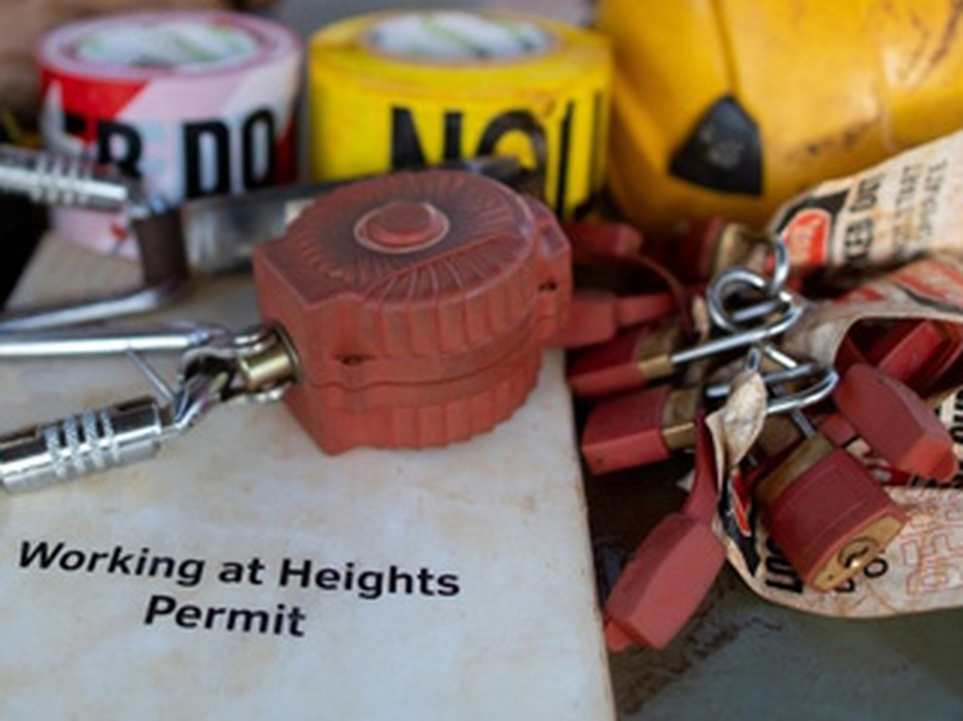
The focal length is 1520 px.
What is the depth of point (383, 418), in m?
0.52
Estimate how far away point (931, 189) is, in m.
0.58
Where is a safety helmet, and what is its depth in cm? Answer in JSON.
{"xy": [812, 19], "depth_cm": 60.4}
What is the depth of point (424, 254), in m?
0.51
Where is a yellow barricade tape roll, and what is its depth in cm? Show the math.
Position in the image: (463, 96)
Edges: (311, 84), (606, 111)
Size in pixels = sqrt((606 - 311)^2 + (111 - 84)^2) = 296 px
Physical size ≈ 12.2 cm
Depth = focal length * physical size / size in pixels = 1520 * 12.2 / 296 = 62.6 cm
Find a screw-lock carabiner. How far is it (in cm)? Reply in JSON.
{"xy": [64, 433], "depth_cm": 49.7}
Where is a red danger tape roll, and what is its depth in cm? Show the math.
Position in the image: (171, 105)
Edges: (40, 120), (296, 90)
Size in pixels = sqrt((296 - 40)^2 + (120 - 90)^2) = 258 px
Physical size ≈ 10.9 cm
Depth = focal length * physical size / size in pixels = 1520 * 10.9 / 258 = 64.2 cm
